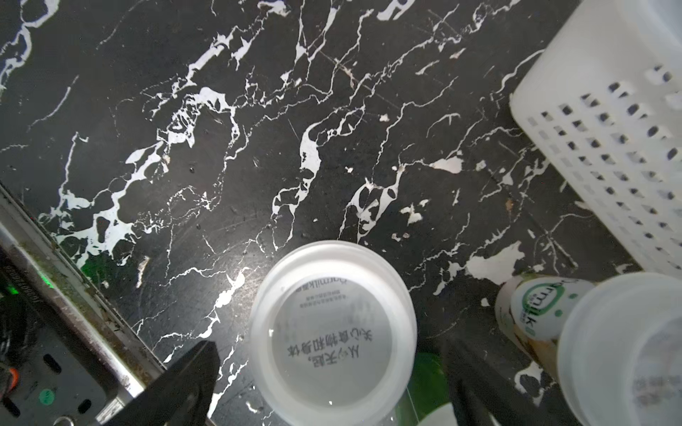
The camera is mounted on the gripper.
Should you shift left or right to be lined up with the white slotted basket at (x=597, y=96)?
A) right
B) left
A)
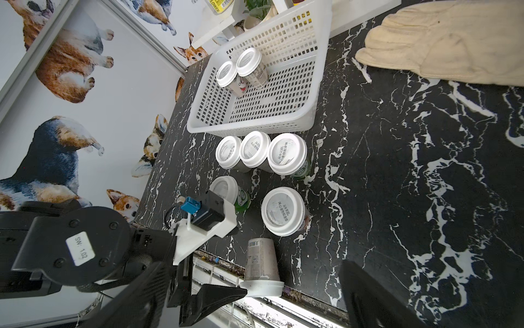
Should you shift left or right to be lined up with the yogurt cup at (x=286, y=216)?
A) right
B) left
A)
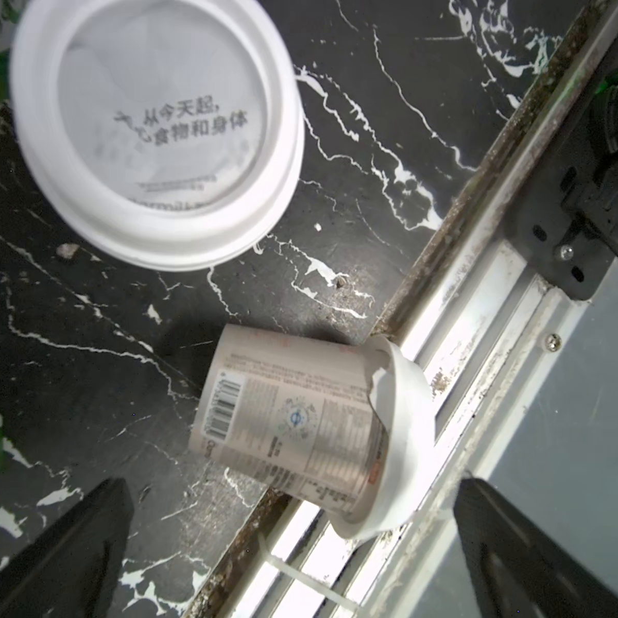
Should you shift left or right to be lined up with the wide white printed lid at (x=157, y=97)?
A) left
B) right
A)
